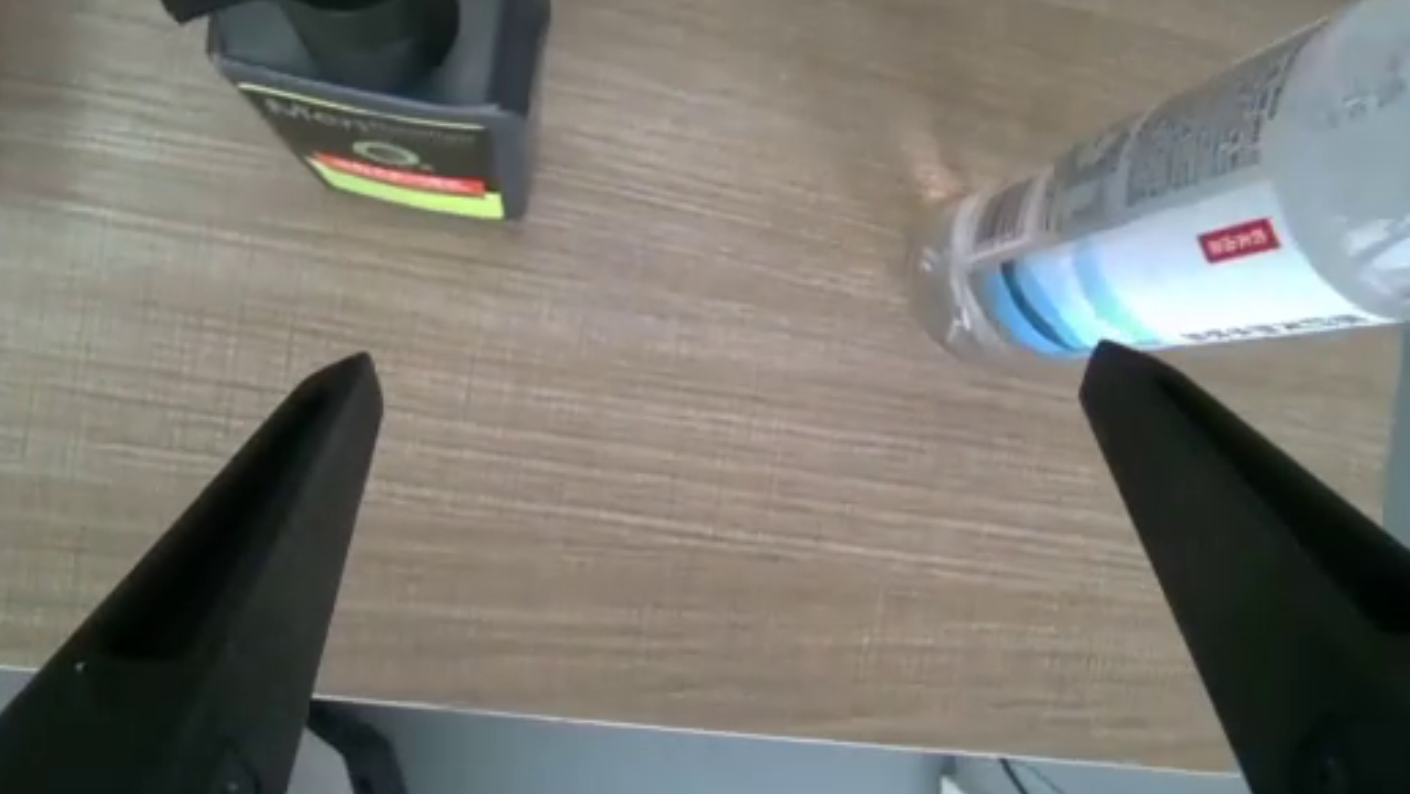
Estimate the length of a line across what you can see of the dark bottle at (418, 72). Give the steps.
True span: about 6.2 cm
Endpoints: (208, 50), (538, 85)
Span in the image = sqrt((538 - 208)^2 + (85 - 50)^2) = 332 px
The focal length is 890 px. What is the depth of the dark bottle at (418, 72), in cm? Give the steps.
Distance from the camera = focal length * true span / span in the image = 890 * 6.2 / 332 = 16.6 cm
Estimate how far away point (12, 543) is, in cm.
25.8
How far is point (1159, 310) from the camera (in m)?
0.188
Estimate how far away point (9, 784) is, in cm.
6.3
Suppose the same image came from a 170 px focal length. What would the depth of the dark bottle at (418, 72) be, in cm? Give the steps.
Distance from the camera = focal length * true span / span in the image = 170 * 6.2 / 332 = 3.2 cm
